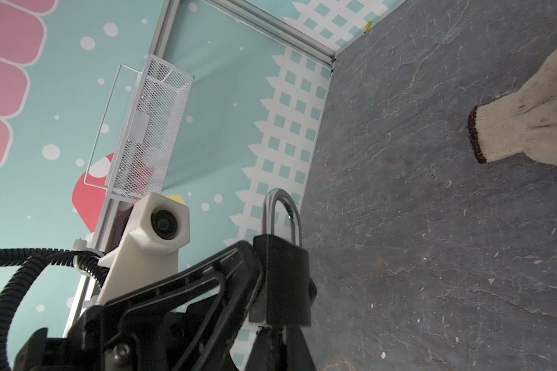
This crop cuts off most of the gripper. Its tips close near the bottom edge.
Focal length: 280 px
The left-right offset of the dark padlock at (281, 306) with respect to the end effector is 0.1 cm to the right.
The distance from the camera to the dark padlock at (281, 306) is 9.2 cm.
